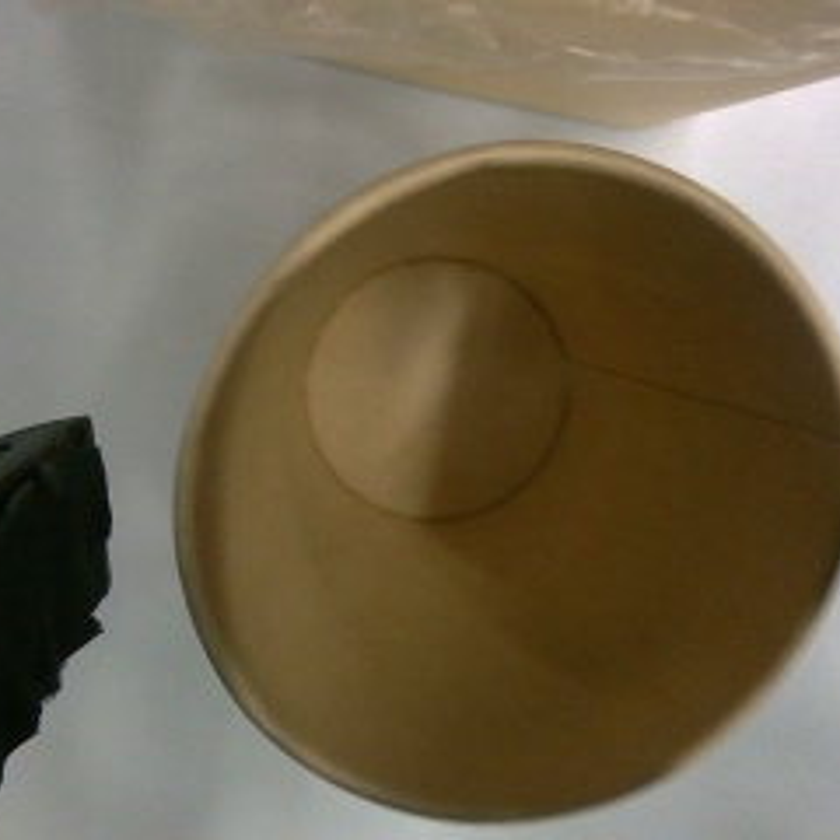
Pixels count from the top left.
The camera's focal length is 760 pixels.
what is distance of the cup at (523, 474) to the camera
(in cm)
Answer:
15.6 centimeters
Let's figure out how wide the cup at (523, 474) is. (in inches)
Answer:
2.8 inches
